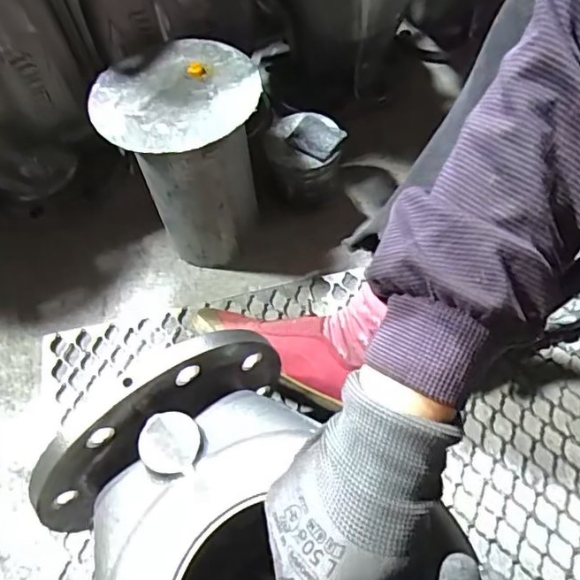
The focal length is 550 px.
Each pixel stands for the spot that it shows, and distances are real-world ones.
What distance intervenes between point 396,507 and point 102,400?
410 millimetres

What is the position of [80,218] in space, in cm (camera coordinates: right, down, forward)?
(-26.8, -9.1, 69.7)

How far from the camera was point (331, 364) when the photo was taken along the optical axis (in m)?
0.500

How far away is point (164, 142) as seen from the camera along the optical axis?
46.4 cm

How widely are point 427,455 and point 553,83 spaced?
16.4 cm

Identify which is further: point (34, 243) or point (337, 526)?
point (34, 243)

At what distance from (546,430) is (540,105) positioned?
15.67 inches

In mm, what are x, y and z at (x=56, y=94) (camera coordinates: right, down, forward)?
(-240, -201, 561)

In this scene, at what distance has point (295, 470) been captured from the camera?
0.278 metres

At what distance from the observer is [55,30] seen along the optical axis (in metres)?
0.543

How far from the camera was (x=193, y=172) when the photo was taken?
0.515 meters

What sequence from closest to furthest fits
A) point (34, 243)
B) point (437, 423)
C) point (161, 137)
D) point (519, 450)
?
point (437, 423) < point (161, 137) < point (519, 450) < point (34, 243)

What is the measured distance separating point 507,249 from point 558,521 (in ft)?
1.229

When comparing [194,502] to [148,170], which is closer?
[194,502]

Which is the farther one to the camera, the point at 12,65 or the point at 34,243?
the point at 34,243

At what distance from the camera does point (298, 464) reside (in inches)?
10.98

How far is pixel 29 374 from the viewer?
0.590 m

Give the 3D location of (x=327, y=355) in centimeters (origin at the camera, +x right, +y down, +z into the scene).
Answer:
(3.5, 6.1, 50.2)

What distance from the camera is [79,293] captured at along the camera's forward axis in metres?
0.649

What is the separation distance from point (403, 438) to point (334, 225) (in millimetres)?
455

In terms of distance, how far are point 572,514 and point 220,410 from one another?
34.3 cm

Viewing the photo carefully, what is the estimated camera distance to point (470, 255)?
23.4cm

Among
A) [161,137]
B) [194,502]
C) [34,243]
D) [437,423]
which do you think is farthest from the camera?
[34,243]
